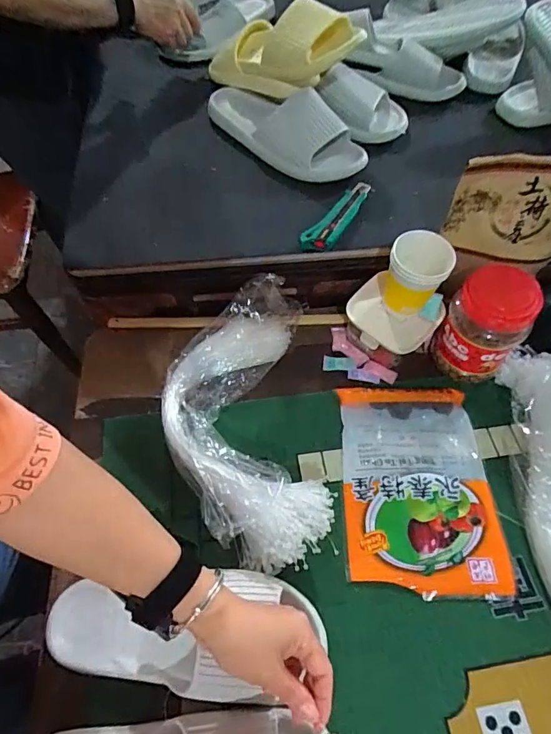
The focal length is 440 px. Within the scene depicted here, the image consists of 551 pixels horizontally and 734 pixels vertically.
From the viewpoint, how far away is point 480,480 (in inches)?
20.50

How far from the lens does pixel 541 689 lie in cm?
42.7

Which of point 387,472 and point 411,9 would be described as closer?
point 387,472

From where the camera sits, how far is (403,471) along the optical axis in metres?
0.527

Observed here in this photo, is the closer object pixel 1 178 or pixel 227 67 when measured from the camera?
pixel 227 67

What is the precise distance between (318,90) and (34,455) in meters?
0.681

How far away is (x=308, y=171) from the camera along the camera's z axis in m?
0.675

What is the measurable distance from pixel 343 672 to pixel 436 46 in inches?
39.31

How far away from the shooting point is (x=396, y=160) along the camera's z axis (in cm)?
71.9

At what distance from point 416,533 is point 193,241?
0.475 metres

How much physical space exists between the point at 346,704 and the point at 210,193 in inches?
24.12

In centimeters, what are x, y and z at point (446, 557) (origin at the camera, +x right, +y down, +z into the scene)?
(18.5, 20.6, 48.1)

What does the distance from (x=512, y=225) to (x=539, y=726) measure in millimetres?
524

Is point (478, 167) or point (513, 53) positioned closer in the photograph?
point (478, 167)

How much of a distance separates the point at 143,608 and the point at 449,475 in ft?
1.206

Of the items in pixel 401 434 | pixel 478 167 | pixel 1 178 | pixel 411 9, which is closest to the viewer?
pixel 478 167

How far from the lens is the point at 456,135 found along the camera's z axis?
29.44 inches

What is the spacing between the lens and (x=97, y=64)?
702mm

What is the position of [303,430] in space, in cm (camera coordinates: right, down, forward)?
(3.6, 8.2, 56.8)

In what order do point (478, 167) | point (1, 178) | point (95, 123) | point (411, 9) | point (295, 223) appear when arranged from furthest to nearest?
point (1, 178)
point (411, 9)
point (95, 123)
point (295, 223)
point (478, 167)

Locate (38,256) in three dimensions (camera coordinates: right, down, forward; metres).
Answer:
(-0.761, -0.354, 1.423)

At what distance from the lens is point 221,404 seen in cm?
58.0

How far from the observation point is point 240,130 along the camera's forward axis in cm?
70.5
